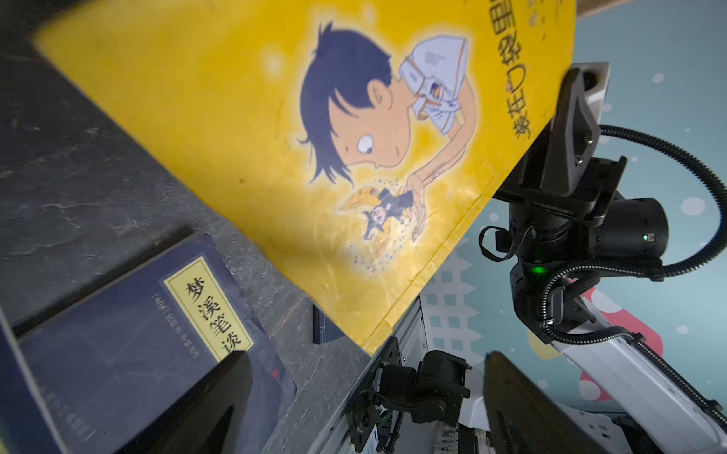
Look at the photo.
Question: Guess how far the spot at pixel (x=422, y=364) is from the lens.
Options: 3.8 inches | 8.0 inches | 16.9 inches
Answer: 16.9 inches

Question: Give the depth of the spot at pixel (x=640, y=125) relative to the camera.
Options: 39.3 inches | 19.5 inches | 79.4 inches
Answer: 19.5 inches

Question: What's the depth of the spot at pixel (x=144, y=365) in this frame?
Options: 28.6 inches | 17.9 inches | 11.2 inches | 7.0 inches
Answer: 7.0 inches

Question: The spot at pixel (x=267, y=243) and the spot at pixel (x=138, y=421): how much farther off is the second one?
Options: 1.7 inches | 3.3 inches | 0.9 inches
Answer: 3.3 inches

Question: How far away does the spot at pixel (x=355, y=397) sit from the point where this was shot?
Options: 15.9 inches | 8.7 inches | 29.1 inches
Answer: 15.9 inches

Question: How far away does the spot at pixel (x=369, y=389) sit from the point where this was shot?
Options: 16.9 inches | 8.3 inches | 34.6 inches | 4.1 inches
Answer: 16.9 inches

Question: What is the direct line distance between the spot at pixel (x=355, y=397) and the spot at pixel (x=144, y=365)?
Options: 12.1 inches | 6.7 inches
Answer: 12.1 inches

